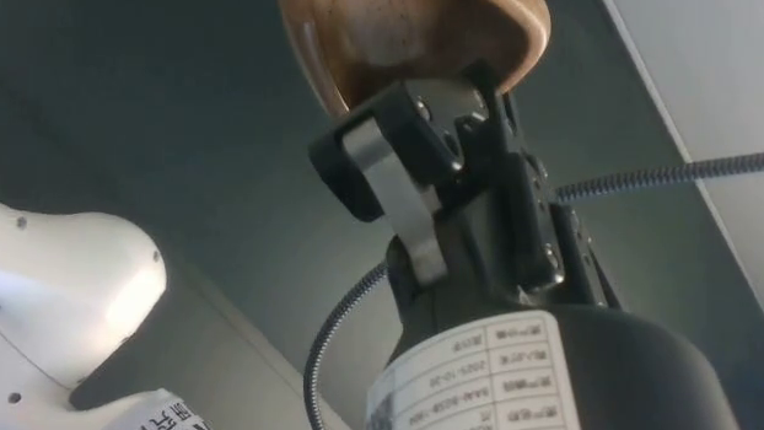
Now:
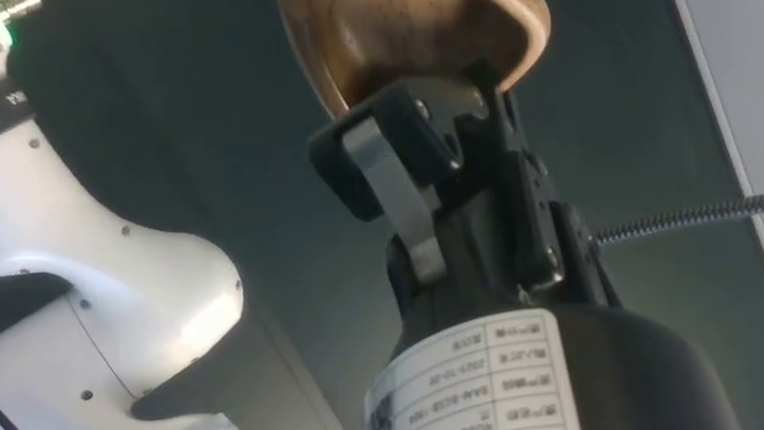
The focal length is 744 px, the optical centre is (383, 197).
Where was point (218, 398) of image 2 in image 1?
[161, 367]
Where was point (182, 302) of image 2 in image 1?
[97, 285]
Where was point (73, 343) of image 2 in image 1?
out of view
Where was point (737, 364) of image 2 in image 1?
[656, 233]
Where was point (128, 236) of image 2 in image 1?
[25, 227]
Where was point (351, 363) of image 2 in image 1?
[291, 305]
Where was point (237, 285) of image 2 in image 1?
[155, 257]
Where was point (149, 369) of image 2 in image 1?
[77, 358]
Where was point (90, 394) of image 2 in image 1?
[18, 397]
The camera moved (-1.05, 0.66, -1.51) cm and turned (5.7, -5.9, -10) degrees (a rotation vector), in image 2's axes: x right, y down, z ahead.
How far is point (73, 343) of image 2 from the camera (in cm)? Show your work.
Same point in image 1: out of view, so can't triangulate
Estimated depth ≈ 59.0 cm
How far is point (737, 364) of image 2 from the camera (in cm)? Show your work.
Same point in image 1: (656, 233)
Lens distortion: small
Without the rotation = (656, 233) rotated by (-5.7, 5.9, 10) degrees = (733, 368)
Parallax in x = 733 − 737 = -4 px, too small to triangulate
Estimated depth ≈ 147.8 cm
